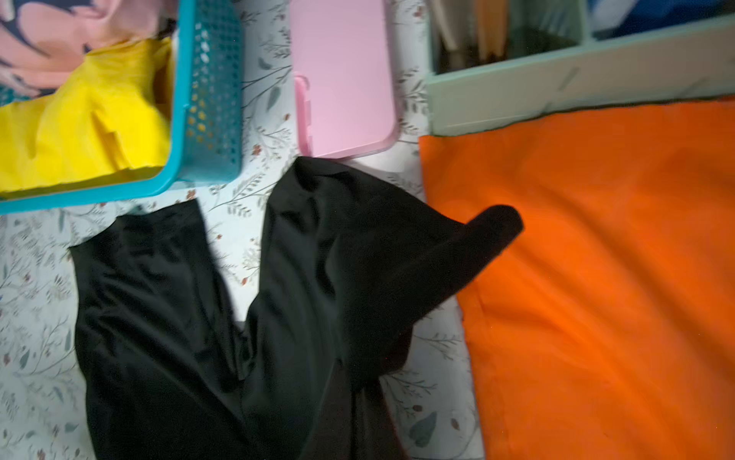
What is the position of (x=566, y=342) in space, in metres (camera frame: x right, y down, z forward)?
(0.159, 0.083, 0.196)

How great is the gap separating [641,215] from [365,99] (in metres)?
0.231

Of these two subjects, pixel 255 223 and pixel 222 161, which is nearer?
pixel 222 161

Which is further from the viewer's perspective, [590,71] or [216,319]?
[216,319]

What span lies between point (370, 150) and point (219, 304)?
0.765 ft

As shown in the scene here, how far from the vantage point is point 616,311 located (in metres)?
0.184

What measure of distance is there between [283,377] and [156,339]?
0.194 metres

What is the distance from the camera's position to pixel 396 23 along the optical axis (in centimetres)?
26.3

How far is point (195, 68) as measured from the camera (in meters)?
0.218

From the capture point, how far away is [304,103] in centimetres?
27.5

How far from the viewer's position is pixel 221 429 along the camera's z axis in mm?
281

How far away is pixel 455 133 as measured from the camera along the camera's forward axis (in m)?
0.221

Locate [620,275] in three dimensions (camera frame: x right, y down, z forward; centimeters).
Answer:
(18.9, 3.3, 18.4)

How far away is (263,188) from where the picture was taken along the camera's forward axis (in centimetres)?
30.2

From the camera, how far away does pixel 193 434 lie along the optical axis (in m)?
0.291

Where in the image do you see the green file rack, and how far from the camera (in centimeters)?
(517,95), 16.9 centimeters

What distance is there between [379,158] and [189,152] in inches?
6.56

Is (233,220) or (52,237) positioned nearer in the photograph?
(233,220)
